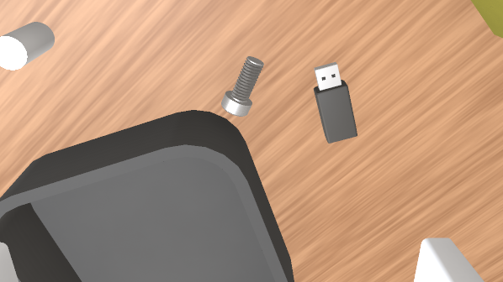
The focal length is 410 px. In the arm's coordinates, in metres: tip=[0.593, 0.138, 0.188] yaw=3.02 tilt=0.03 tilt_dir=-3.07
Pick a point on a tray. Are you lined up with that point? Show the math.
Tray: at (145, 217)
Going straight down, the gripper lands at: (226, 103)
Offset right in the image ≈ -0.053 m
Offset up in the image ≈ -0.079 m
Image right, in the arm's axes = (cos(yaw), sin(yaw)) = (cos(3.02), sin(3.02)) = (-0.993, 0.121)
Image up, in the arm's axes = (-sin(yaw), cos(yaw)) = (-0.121, -0.993)
Move = offset right * image right + offset up * image up = -0.053 * (-0.993, 0.121) + (-0.079) * (-0.121, -0.993) = (0.062, 0.072) m
Target = tip + move = (0.593, 0.138) + (0.062, 0.072) = (0.655, 0.210) m
Length of the move = sqrt(0.062^2 + 0.072^2) = 0.095 m
Lined up (within 0.02 m)? 0.095 >= 0.02, so no
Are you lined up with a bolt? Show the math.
Bolt: at (243, 88)
Going straight down, the gripper lands at: (226, 103)
Offset right in the image ≈ 0.009 m
Offset up in the image ≈ 0.008 m
Image right, in the arm's axes = (cos(yaw), sin(yaw)) = (cos(3.02), sin(3.02)) = (-0.993, 0.121)
Image up, in the arm's axes = (-sin(yaw), cos(yaw)) = (-0.121, -0.993)
Move = offset right * image right + offset up * image up = 0.009 * (-0.993, 0.121) + 0.008 * (-0.121, -0.993) = (-0.010, -0.007) m
Target = tip + move = (0.593, 0.138) + (-0.010, -0.007) = (0.583, 0.131) m
Length of the move = sqrt((-0.010)^2 + (-0.007)^2) = 0.012 m
Lined up (within 0.02 m)? 0.012 < 0.02, so yes
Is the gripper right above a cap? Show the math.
Cap: at (22, 45)
Going straight down, the gripper lands at: (226, 103)
Offset right in the image ≈ -0.088 m
Offset up in the image ≈ 0.038 m
Image right, in the arm's axes = (cos(yaw), sin(yaw)) = (cos(3.02), sin(3.02)) = (-0.993, 0.121)
Image up, in the arm's axes = (-sin(yaw), cos(yaw)) = (-0.121, -0.993)
Move = offset right * image right + offset up * image up = -0.088 * (-0.993, 0.121) + 0.038 * (-0.121, -0.993) = (0.083, -0.048) m
Target = tip + move = (0.593, 0.138) + (0.083, -0.048) = (0.676, 0.090) m
Length of the move = sqrt(0.083^2 + (-0.048)^2) = 0.096 m
Lined up (within 0.02 m)? 0.096 >= 0.02, so no
